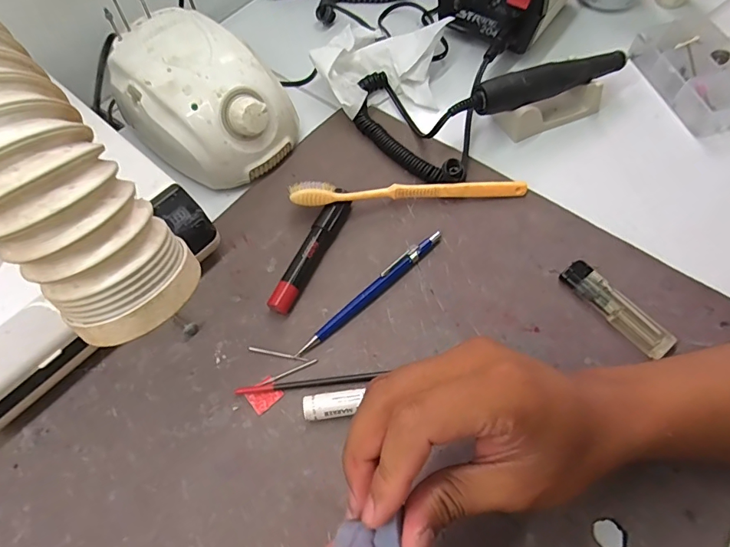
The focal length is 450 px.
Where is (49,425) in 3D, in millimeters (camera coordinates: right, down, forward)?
(-206, 99, 299)

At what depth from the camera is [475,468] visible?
0.193m

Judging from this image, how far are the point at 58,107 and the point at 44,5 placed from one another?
0.328 metres

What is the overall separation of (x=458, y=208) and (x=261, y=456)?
23.1 cm

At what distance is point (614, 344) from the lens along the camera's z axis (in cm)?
30.8

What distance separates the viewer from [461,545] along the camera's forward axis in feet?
0.850

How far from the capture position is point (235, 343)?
31.9 centimetres

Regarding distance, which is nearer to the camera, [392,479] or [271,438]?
[392,479]

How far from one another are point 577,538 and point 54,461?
320 millimetres

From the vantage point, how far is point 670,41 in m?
0.417

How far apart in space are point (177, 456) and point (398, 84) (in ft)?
1.155

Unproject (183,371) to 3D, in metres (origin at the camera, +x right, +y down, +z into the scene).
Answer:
(-0.124, 0.067, 0.312)

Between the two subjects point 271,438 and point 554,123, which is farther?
point 554,123

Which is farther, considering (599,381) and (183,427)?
(183,427)

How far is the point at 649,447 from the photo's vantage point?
0.678ft

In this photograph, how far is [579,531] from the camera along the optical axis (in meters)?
0.260

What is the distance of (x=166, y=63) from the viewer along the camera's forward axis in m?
0.338

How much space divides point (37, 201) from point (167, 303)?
6.4cm

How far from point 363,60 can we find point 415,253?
205 mm

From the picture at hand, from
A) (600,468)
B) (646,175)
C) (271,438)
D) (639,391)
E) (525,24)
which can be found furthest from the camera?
(646,175)

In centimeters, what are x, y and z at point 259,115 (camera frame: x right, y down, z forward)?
(-7.9, -11.8, 34.0)

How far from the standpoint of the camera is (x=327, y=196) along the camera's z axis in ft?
1.130

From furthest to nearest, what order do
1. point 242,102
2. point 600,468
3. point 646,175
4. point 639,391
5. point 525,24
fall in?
point 646,175 → point 525,24 → point 242,102 → point 639,391 → point 600,468
